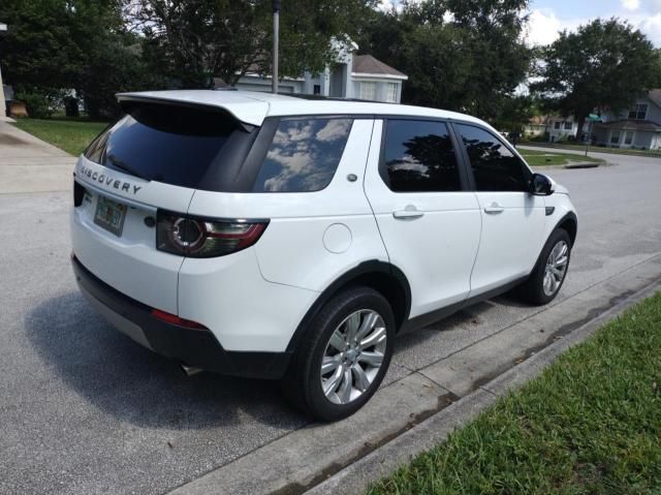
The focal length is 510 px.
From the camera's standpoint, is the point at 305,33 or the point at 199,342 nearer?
the point at 199,342

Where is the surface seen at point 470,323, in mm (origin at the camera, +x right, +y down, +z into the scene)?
(1225, 669, 4496)

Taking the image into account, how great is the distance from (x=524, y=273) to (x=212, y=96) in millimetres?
3056

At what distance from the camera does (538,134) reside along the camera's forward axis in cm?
7456

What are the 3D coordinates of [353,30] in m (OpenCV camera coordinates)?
(1.18, -10.99, 26.02)

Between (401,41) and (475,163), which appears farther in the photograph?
(401,41)

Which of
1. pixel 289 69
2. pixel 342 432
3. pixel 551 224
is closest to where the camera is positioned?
pixel 342 432

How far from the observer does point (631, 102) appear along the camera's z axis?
57.1m

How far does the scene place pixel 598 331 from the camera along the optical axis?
4133mm

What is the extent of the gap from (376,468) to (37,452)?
1654 millimetres

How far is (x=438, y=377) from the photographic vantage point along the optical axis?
352 centimetres

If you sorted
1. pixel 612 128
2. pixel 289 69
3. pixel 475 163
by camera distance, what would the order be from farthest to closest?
1. pixel 612 128
2. pixel 289 69
3. pixel 475 163

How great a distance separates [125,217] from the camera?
103 inches

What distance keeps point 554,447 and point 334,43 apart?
80.7 feet

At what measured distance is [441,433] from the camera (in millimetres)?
2814

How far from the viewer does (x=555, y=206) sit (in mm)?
4598

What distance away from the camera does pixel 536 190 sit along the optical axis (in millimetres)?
4199

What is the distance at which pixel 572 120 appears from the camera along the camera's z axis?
2874 inches

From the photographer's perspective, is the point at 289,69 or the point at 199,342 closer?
the point at 199,342

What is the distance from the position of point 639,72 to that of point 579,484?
212 ft

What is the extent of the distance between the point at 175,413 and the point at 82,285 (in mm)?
928

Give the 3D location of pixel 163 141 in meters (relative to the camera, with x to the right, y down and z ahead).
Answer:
(-0.86, -0.55, 2.65)

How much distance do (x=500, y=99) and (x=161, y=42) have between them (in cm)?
2944
